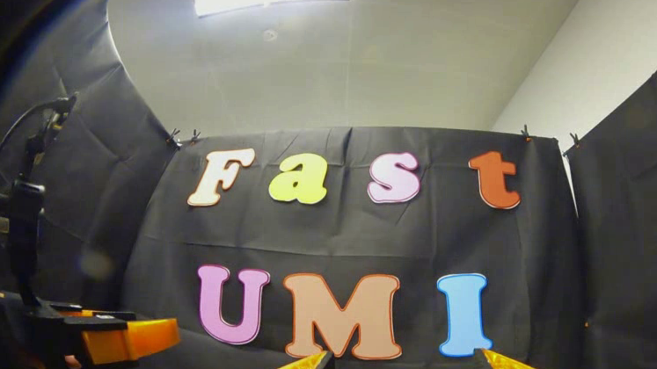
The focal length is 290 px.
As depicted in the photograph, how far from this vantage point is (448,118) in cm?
276.5

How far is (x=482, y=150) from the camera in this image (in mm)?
1065

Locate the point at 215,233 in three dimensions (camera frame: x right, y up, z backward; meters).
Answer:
(-0.465, -0.192, -1.097)

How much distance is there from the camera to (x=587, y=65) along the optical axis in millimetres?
1128

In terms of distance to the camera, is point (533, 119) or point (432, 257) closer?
point (432, 257)

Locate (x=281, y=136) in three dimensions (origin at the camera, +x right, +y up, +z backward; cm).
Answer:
(-23.5, 27.0, -139.0)

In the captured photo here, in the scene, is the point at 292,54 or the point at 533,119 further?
the point at 292,54

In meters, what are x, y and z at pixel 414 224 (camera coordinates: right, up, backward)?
(0.287, -0.147, -0.927)

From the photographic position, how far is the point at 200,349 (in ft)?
2.632

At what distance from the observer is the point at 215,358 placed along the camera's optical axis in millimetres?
772

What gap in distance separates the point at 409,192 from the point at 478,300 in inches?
19.17

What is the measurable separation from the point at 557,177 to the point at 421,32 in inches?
70.83

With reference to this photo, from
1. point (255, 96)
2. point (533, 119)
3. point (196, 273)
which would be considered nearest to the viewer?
point (196, 273)

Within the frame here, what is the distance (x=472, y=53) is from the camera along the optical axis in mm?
2047

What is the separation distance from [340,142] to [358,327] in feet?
2.801

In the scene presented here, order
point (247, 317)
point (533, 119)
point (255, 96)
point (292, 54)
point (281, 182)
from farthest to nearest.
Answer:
point (255, 96)
point (292, 54)
point (533, 119)
point (281, 182)
point (247, 317)

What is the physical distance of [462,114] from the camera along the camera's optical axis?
2.686 m

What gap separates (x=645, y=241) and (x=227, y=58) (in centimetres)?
320.3

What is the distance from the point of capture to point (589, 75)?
1111mm

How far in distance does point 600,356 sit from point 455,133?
3.782 ft

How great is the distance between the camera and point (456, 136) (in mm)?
1139

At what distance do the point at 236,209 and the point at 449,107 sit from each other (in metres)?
2.370
